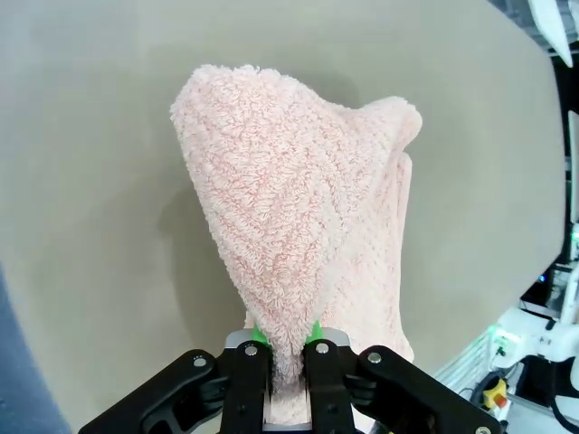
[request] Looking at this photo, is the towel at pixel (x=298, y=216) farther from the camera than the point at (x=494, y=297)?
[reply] no
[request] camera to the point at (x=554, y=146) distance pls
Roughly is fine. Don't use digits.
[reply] sixty-four centimetres
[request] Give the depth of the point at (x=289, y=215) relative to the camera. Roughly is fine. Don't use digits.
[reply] twelve centimetres
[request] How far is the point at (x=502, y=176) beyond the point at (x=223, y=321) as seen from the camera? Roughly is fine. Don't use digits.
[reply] twenty-one centimetres
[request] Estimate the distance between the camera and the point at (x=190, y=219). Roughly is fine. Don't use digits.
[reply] twenty-two centimetres
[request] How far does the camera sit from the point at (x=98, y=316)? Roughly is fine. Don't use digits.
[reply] nineteen centimetres
